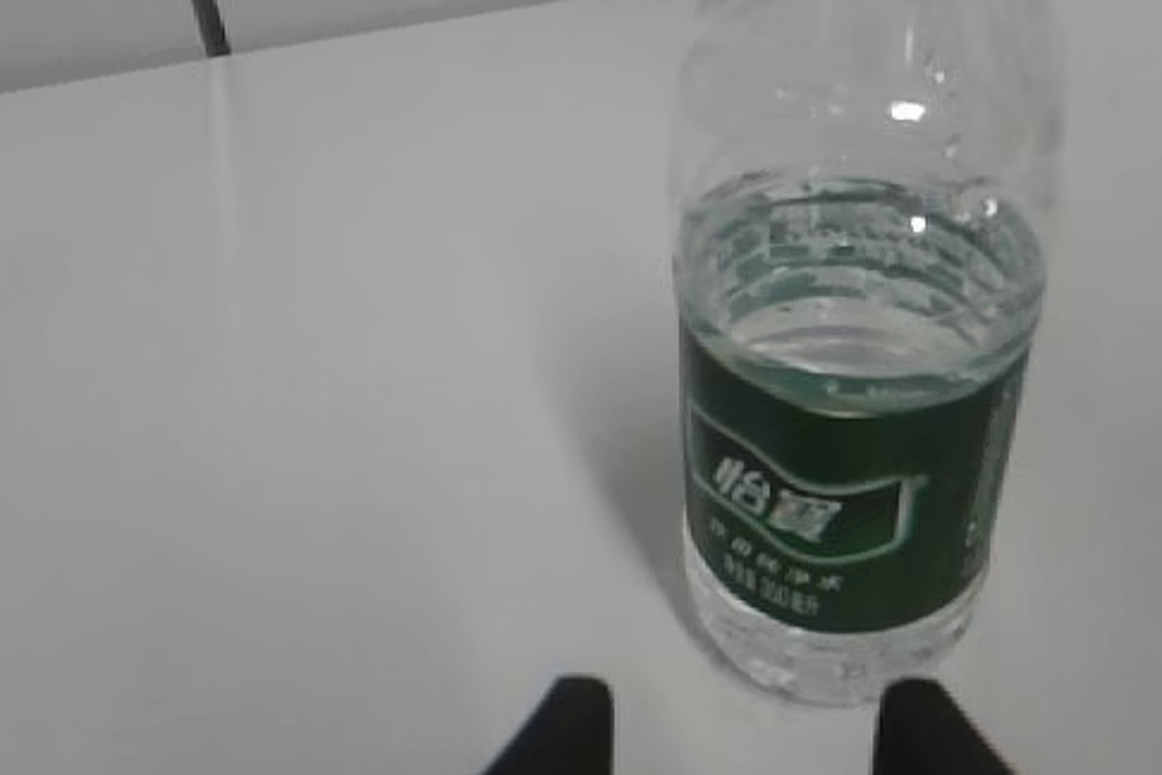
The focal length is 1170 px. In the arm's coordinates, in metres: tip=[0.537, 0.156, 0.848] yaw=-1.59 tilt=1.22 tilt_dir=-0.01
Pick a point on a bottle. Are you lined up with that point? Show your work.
Bottle: at (866, 132)
Where the gripper would land, going straight down: below the picture
Error right in the picture ≈ 0.039 m
Error up in the picture ≈ 0.293 m
Picture right, in the arm's axes = (cos(yaw), sin(yaw)) = (cos(-1.59), sin(-1.59)) = (-0.019, -1.000)
Picture up, in the arm's axes = (-sin(yaw), cos(yaw)) = (1.000, -0.019)
Move = error right · picture right + error up · picture up = 0.039 · (-0.019, -1.000) + 0.293 · (1.000, -0.019) = (0.292, -0.045) m
New position = tip + move = (0.537, 0.156) + (0.292, -0.045) = (0.829, 0.111) m
Length of the move = √(0.292² + (-0.045)²) = 0.295 m
Lined up (within 0.02 m)? 0.295 ≥ 0.02, so no
